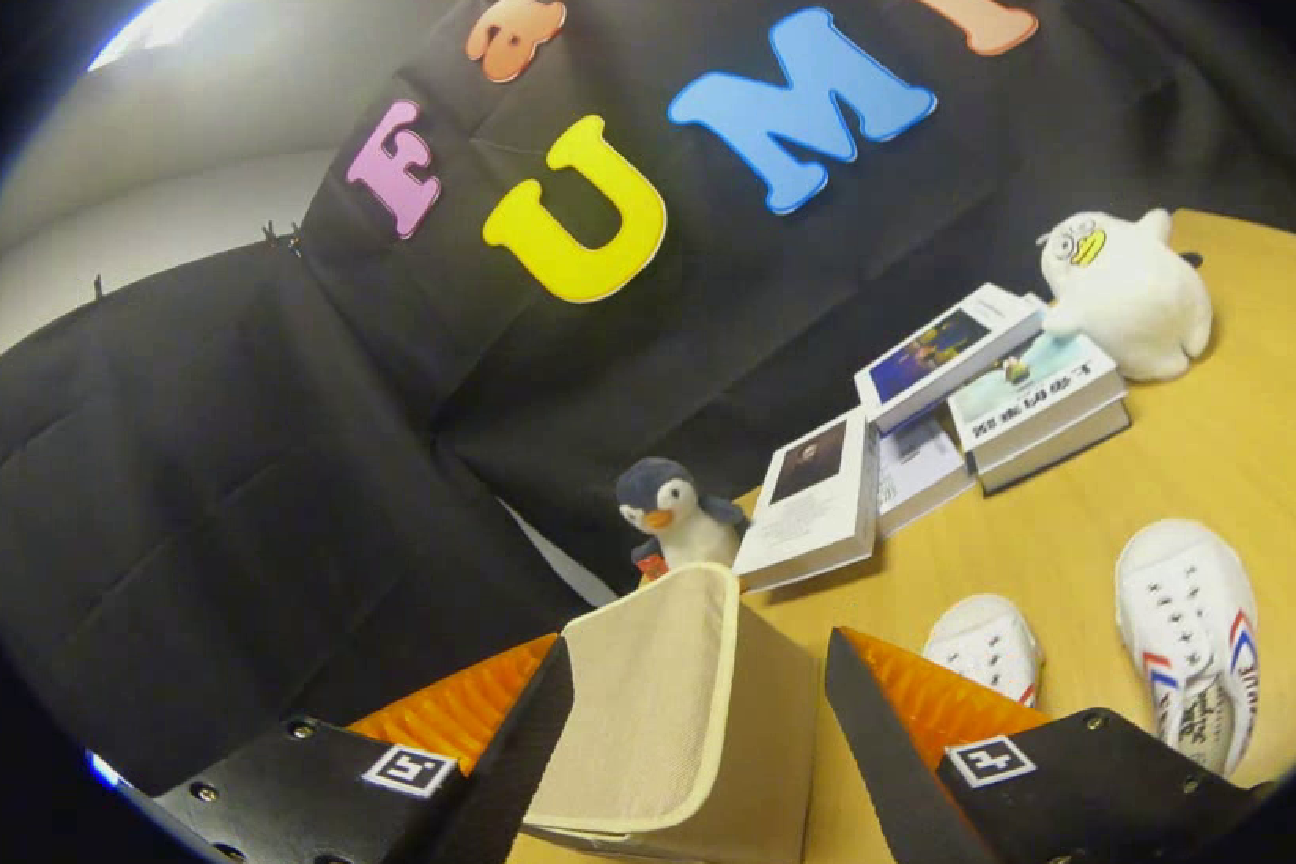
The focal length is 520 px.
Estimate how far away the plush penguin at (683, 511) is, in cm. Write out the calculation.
Real size ≈ 14.9 cm
Edge pixels: (622, 515), (738, 508)
Size in the image = √((738 - 622)² + (515 - 508)²) = 116 px
Depth = focal length × real size / size in the image = 520 × 14.9 / 116 = 66.8 cm
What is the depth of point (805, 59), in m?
0.58
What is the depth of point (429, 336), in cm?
104.8
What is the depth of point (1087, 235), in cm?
36.5
